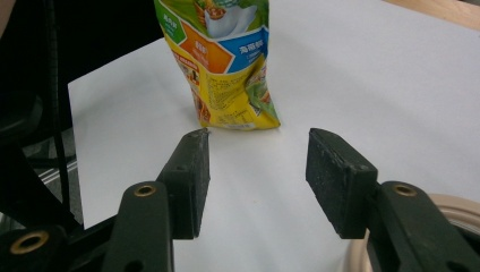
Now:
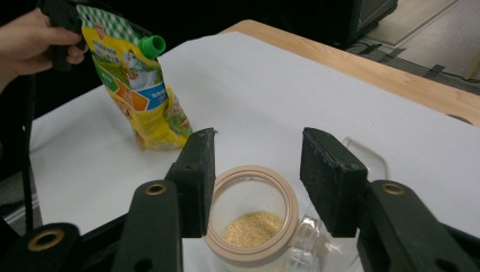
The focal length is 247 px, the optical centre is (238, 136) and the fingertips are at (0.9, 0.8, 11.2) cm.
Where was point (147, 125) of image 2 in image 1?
[222, 95]
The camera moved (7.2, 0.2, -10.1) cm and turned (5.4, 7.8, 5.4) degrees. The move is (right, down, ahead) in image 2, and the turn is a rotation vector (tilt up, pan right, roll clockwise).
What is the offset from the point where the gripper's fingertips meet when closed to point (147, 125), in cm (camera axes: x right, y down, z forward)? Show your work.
In image 1: (222, 95)
Lens distortion: small
Without the rotation = (222, 95) rotated by (-5.4, -7.8, -5.4) degrees = (185, 121)
Parallax in x = 185 - 147 = 38 px
Pixels from centre = 185 - 238 = -53 px
Depth = (focal length * move right - pixels from centre * move ahead) / parallax = (247 * 7.2 - (-53) * (-10.1)) / 38 = (1778.4 - 535.3) / 38 = 1243.1 / 38 = 32.7 cm
Right of the camera = (x - centre x) * depth / focal length = (147 - 238) * 32.7 / 247 = -12.0 cm
Down from the camera = (y - centre y) * depth / focal length = (125 - 136) * 32.7 / 247 = -1.5 cm
From the fingertips = (right, down, depth) - fingertips = (-12.0, -1.5, 32.7) - (0.9, 0.8, 11.2) = (-12.9, -2.3, 21.5) cm
Would closing now pinch that exact spot? no
